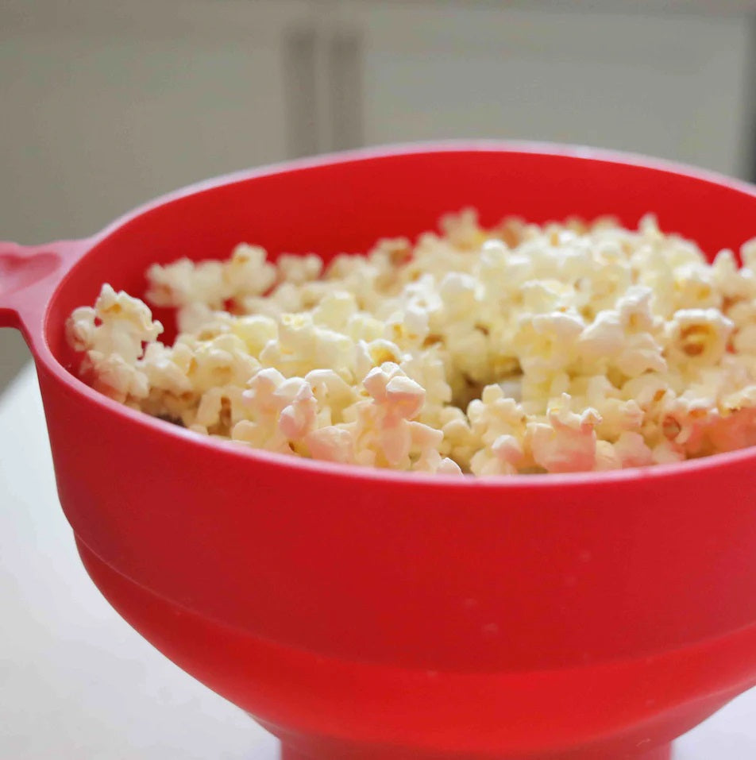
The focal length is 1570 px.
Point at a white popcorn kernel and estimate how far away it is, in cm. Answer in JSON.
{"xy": [331, 444], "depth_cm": 41.1}
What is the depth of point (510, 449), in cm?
42.0
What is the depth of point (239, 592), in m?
0.38
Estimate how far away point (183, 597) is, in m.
0.39
